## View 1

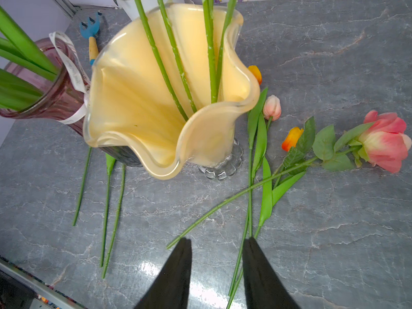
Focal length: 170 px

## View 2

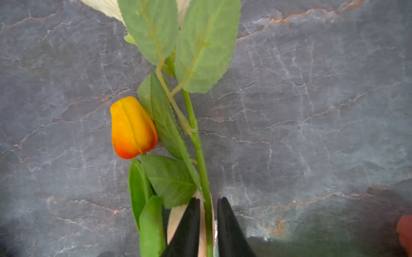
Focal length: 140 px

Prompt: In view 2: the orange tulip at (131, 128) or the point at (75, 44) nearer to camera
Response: orange tulip at (131, 128)

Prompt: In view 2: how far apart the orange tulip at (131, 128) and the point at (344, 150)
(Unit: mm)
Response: 152

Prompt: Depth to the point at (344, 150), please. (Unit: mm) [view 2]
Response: 102

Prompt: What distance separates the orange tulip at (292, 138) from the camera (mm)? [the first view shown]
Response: 282

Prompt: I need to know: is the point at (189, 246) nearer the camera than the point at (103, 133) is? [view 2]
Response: Yes

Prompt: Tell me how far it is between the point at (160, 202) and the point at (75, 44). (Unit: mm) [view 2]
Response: 169

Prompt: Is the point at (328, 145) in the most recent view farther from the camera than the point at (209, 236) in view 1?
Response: No

